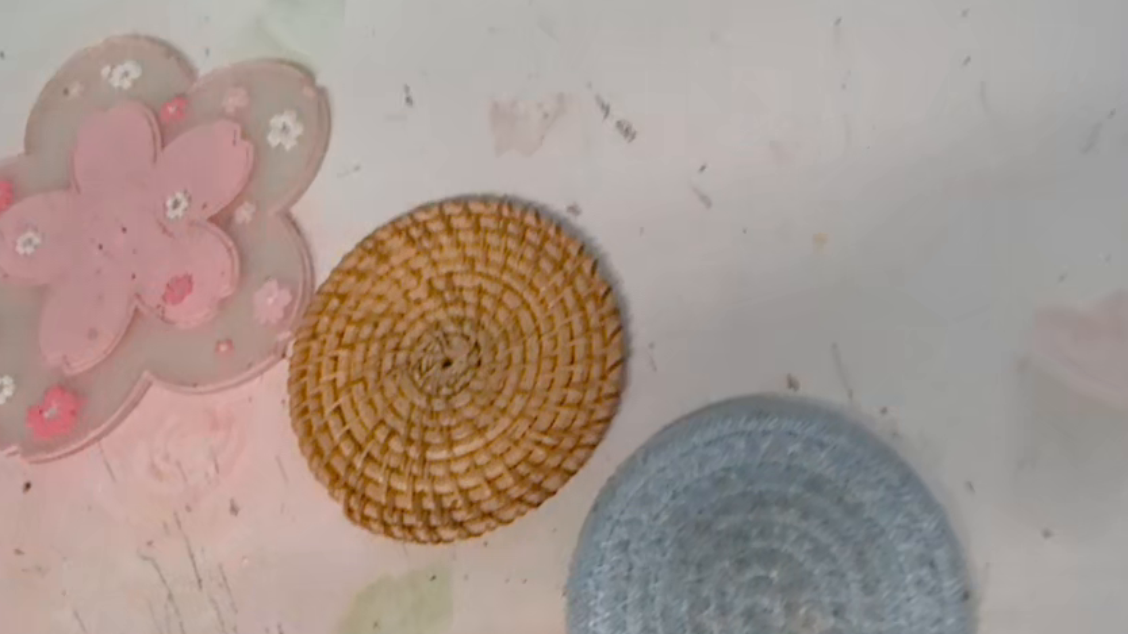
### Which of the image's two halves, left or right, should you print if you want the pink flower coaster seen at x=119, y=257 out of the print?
Right

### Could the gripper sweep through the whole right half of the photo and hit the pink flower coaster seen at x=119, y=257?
No

